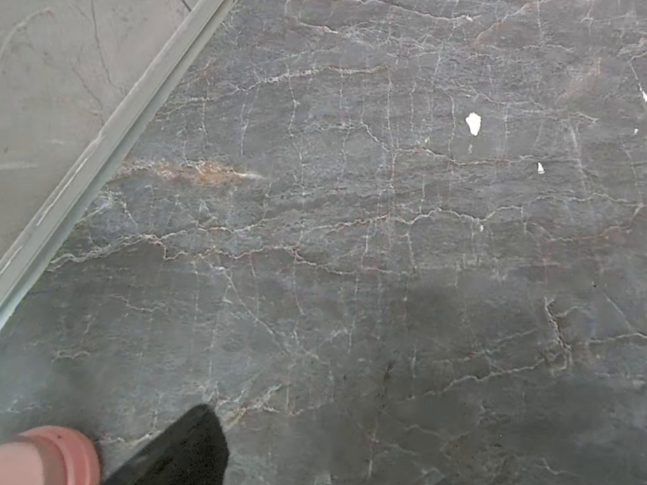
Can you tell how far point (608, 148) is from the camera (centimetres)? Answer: 15.8 centimetres
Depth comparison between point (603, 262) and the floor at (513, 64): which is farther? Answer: The floor at (513, 64)
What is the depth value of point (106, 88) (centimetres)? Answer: 31.8 centimetres
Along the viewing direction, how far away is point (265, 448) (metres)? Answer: 0.172 metres
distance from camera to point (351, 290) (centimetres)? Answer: 18.0 centimetres
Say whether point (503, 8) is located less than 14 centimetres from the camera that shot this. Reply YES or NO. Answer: NO
